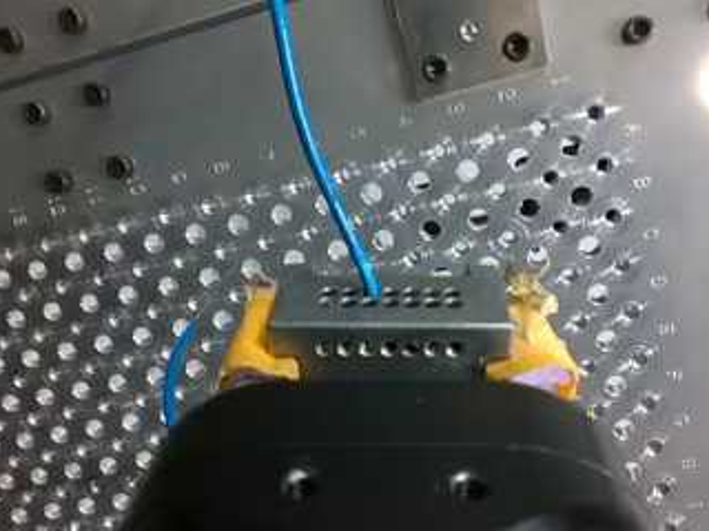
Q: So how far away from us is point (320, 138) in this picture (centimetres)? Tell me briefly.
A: Point (320, 138) appears at a camera distance of 28.7 centimetres.
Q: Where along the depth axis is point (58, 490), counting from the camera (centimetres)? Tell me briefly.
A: Relative to the camera, point (58, 490) sits at a depth of 35.4 centimetres.
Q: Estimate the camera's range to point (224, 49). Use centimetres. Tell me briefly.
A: Measured from the camera, point (224, 49) is 28.7 centimetres away.
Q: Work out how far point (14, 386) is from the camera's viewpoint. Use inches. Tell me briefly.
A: Looking through the camera, point (14, 386) is about 13.5 inches away.
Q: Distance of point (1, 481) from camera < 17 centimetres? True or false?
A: False.
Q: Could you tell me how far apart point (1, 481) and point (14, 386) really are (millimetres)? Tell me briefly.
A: Point (1, 481) and point (14, 386) sit about 57 millimetres from each other.
